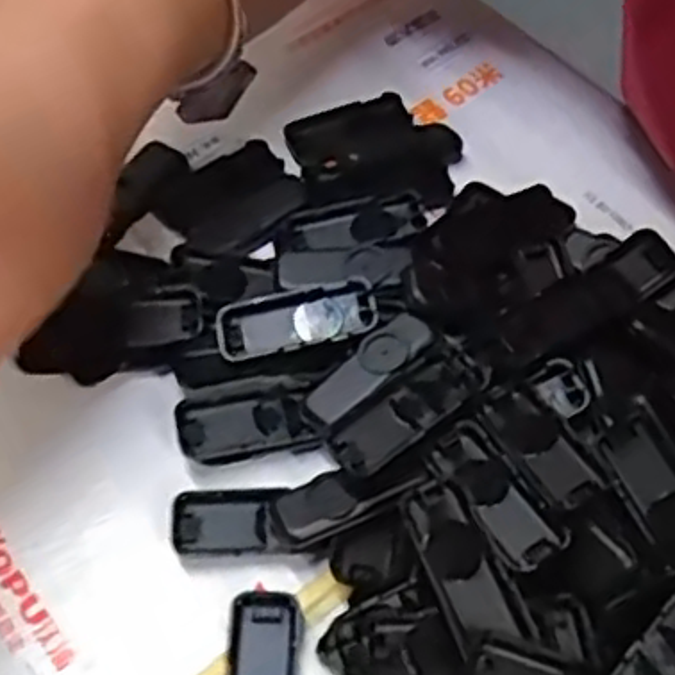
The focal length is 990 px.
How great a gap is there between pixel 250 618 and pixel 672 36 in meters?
0.20

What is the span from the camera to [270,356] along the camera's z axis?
0.29 meters

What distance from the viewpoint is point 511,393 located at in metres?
0.28

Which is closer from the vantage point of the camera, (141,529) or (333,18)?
(141,529)

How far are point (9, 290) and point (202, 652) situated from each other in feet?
0.35

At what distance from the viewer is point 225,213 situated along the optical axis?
331 millimetres

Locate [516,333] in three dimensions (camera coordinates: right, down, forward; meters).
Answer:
(0.053, -0.001, 0.290)

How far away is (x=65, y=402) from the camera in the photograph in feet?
0.98

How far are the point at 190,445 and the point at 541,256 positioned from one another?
12.7cm

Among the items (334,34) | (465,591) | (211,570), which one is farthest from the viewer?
(334,34)

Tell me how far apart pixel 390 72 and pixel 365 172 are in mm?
58

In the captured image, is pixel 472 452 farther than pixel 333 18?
No

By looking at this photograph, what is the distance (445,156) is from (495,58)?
2.37 inches

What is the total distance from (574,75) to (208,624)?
242mm

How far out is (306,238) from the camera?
326 mm

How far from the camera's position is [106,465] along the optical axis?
29.1cm

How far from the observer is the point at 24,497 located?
11.20 inches

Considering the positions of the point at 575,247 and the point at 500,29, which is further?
the point at 500,29

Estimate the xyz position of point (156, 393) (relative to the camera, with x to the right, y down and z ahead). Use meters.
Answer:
(-0.054, 0.017, 0.301)

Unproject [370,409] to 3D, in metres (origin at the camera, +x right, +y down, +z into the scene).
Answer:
(0.009, 0.020, 0.275)

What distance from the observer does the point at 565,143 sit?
1.225 feet

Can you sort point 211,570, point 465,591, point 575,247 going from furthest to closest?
point 575,247, point 211,570, point 465,591

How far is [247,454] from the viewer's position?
284 millimetres
